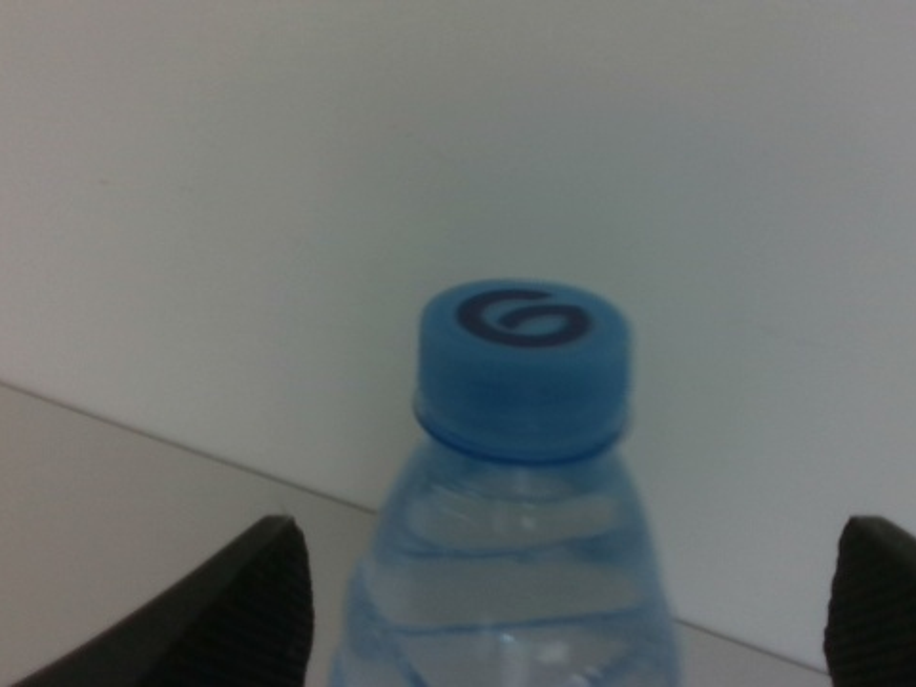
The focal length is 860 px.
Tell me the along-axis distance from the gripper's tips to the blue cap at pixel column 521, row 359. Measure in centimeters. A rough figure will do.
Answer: ~15 cm
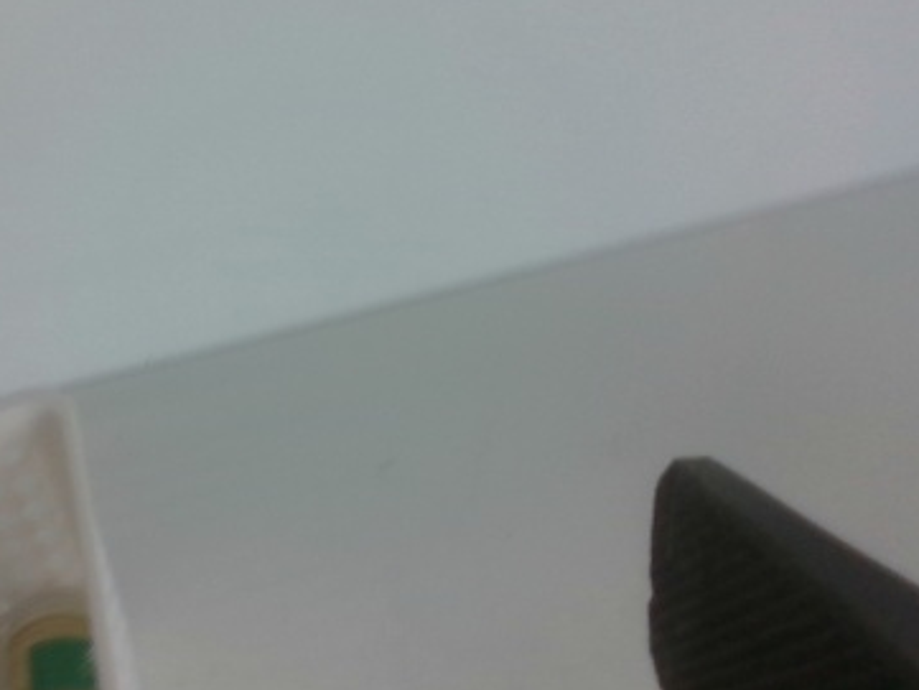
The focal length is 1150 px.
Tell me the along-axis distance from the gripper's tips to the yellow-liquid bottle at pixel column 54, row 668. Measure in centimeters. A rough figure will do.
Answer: ~27 cm
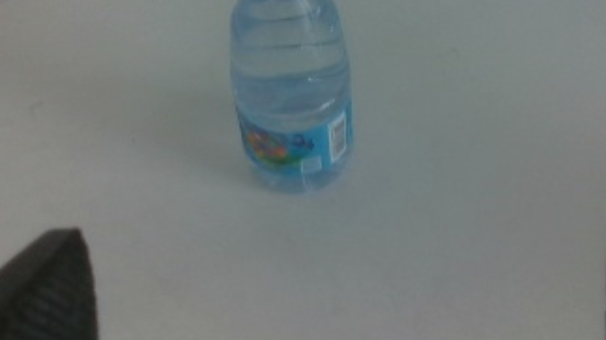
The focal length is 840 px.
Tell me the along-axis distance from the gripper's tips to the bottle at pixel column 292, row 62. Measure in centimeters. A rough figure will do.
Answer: ~29 cm
